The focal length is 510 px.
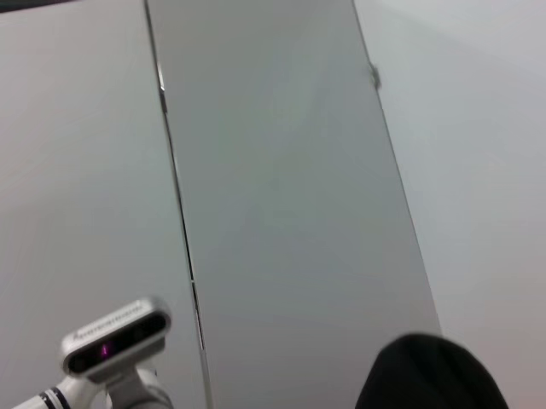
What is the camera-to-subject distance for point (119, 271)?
78.2 centimetres

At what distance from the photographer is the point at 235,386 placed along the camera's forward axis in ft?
2.503

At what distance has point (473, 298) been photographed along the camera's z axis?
82.5 cm

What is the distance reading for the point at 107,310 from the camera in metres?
0.765

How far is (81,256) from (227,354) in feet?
0.866

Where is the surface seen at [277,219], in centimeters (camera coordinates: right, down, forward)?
(-0.2, 2.2, 84.0)

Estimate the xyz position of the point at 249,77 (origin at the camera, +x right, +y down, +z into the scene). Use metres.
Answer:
(-0.051, -0.221, 0.893)

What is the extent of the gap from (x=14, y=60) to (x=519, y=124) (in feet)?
2.522

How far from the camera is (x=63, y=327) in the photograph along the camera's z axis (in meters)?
0.752

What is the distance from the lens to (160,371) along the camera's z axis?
753 mm

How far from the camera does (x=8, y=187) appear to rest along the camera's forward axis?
0.791 metres

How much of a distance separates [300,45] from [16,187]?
1.726 ft

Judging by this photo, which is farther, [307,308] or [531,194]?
[307,308]

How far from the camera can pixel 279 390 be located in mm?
772

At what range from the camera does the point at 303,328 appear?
0.805 meters

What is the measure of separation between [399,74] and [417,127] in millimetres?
97

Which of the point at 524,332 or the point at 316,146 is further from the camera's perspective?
the point at 316,146

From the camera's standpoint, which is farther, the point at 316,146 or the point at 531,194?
the point at 316,146

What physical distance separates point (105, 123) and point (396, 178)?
498 millimetres

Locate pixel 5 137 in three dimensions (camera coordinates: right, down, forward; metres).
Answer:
(-0.423, -0.106, 0.808)

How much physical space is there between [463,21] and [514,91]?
0.132 meters
